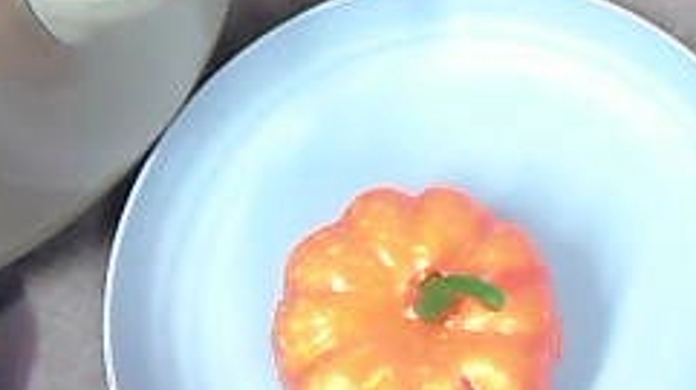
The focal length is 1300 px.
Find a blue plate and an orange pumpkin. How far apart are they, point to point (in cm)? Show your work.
Blue plate: at (524, 93), depth ≈ 42.4 cm
Orange pumpkin: at (417, 330), depth ≈ 33.3 cm
Gap across the image ≈ 6.5 cm
Depth gap = 42.4 - 33.3 = 9.1 cm
Straight-line distance = sqrt(gap across the image^2 + depth gap^2) = sqrt(6.5^2 + 9.1^2) = 11.2 cm
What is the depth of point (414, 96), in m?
0.425
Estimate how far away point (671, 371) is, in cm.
38.0
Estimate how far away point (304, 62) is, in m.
0.418
